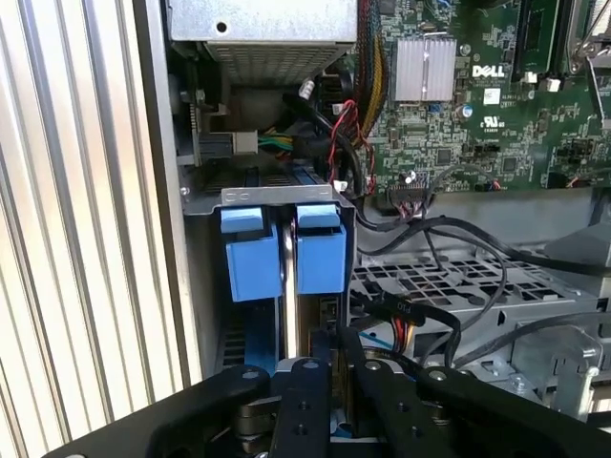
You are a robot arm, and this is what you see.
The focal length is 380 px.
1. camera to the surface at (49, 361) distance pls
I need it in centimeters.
32.9 centimeters, roughly.
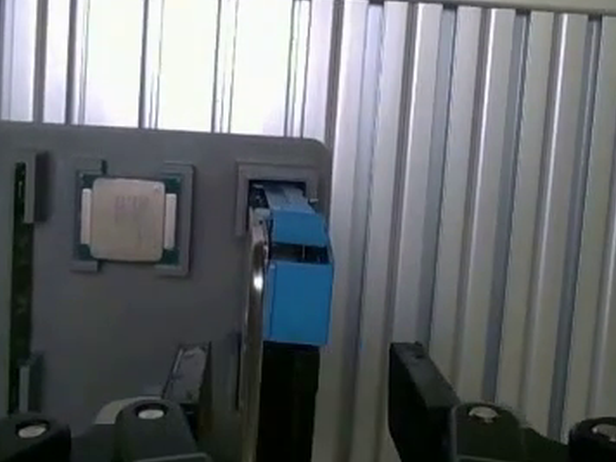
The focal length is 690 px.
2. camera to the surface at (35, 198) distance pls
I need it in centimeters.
33.3 centimeters, roughly.
